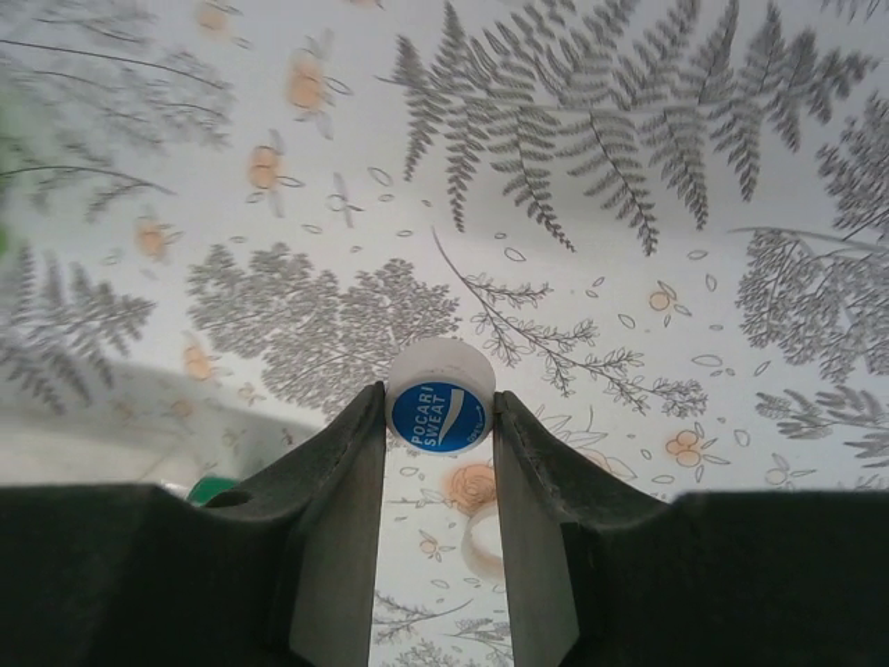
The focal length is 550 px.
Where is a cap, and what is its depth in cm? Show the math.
Position in the image: (438, 409)
Opposite edges: (436, 453), (444, 340)
Apparent span = sqrt((444 - 436)^2 + (453 - 340)^2) = 113 px
Actual span ≈ 3.0 cm
Distance from the camera = focal length * actual span / apparent span = 550 * 3.0 / 113 = 14.6 cm
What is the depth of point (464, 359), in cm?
14.2
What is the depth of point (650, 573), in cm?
4.5
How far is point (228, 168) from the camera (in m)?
0.22
